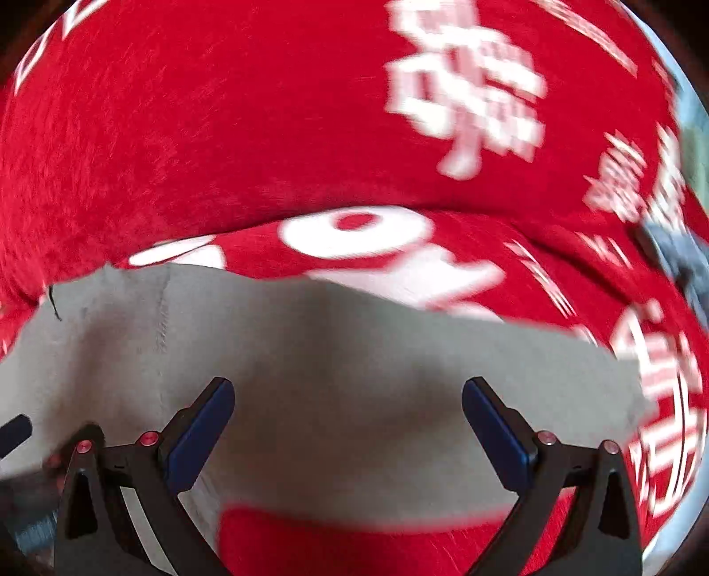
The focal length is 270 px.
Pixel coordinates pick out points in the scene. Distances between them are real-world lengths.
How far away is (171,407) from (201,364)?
1.31 inches

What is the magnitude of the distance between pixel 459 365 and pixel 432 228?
14.3 centimetres

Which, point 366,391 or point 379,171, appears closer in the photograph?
point 366,391

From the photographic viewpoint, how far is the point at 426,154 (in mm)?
199

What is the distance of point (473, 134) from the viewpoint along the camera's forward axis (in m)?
0.188

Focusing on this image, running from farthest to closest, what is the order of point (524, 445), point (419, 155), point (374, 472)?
point (419, 155), point (374, 472), point (524, 445)

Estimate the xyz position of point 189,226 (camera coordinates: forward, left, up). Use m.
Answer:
(0.204, 0.140, 0.066)

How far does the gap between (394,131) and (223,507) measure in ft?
0.876

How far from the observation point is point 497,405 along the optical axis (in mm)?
86

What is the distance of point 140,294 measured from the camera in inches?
7.01

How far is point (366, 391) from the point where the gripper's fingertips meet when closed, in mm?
17

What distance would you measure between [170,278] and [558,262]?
0.397 m

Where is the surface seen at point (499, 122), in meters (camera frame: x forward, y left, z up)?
(0.182, -0.137, 0.164)

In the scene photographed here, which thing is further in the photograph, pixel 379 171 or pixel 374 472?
pixel 379 171

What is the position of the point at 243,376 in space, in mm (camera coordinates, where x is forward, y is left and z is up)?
(141, 59, -42)

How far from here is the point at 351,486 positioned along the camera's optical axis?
11.0 cm

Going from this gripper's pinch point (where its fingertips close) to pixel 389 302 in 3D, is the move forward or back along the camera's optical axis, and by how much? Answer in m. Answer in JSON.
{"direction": "forward", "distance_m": 0.043}

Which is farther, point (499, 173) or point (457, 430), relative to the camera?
point (499, 173)

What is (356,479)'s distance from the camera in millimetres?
113

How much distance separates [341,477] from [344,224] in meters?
0.187

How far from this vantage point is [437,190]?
23.1 cm

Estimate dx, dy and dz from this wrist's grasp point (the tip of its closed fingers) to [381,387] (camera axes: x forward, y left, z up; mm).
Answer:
(12, -16, -9)

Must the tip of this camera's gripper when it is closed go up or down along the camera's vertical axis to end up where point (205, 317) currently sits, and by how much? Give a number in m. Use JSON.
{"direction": "up", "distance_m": 0.026}

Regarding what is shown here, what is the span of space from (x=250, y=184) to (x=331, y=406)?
170 millimetres

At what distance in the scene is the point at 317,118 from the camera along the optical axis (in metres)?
0.162

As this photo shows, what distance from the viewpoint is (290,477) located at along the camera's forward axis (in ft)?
0.367

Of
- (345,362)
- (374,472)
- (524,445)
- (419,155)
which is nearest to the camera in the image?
(524,445)
